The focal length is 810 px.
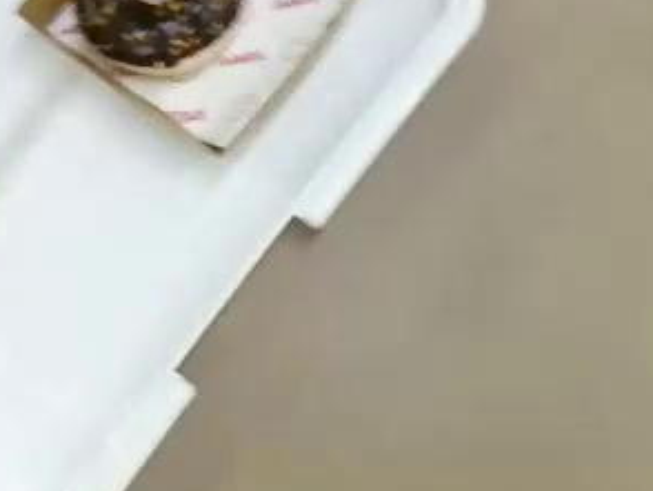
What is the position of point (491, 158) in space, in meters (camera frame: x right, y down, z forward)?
(0.091, -0.049, 0.437)

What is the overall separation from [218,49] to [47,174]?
113mm

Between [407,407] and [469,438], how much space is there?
0.04m

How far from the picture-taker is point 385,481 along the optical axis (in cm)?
40.1

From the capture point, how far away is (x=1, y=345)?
399 millimetres

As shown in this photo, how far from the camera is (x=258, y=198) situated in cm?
41.7

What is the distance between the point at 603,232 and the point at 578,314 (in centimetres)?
5.0

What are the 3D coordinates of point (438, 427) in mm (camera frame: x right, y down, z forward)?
(59, 94, 409)

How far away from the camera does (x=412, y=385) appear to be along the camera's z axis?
16.21 inches

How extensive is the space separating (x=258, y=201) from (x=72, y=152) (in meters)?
0.11

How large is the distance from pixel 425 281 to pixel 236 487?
14.6 centimetres

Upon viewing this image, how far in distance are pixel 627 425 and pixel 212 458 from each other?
0.23 m

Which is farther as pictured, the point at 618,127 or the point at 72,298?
the point at 618,127

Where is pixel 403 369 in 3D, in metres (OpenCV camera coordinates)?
(0.040, 0.064, 0.413)

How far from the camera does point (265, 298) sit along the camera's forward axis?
0.41 metres

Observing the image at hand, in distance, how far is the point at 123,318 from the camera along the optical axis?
405mm

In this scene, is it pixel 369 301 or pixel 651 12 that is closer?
pixel 369 301

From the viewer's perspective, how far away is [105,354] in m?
0.40

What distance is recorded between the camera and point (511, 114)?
17.44 inches

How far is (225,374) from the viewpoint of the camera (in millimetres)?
406
